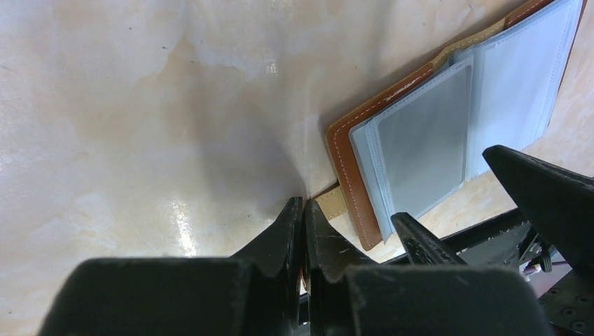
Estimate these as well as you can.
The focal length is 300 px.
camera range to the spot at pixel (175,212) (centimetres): 12.2
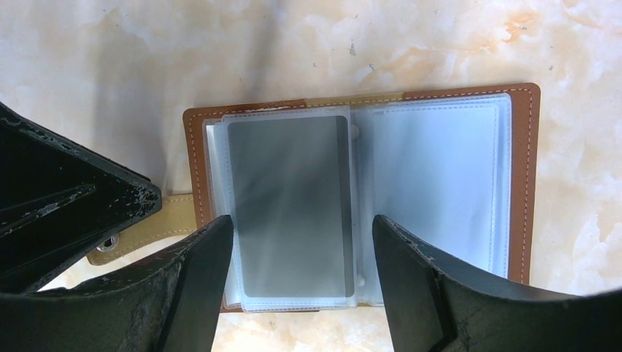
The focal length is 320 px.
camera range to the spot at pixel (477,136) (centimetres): 14.2
